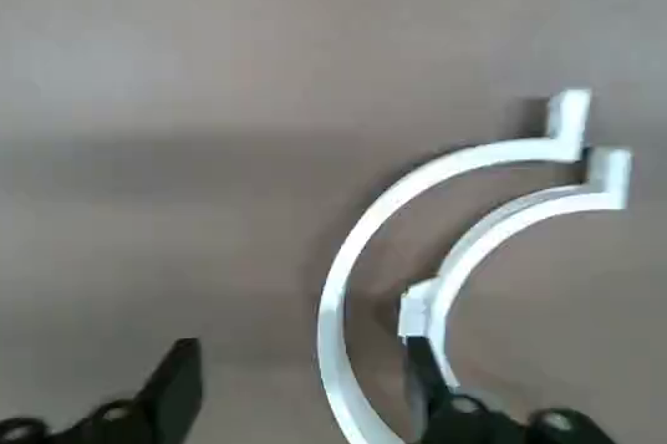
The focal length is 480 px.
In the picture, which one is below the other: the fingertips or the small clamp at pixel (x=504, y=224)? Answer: the fingertips
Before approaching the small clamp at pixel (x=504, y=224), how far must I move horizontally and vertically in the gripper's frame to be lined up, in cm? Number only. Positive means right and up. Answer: [7.2, 3.6]
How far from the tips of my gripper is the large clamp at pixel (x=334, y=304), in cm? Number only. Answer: 4.0
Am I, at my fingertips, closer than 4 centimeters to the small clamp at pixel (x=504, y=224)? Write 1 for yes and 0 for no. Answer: 0
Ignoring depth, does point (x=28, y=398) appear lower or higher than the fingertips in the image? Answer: lower
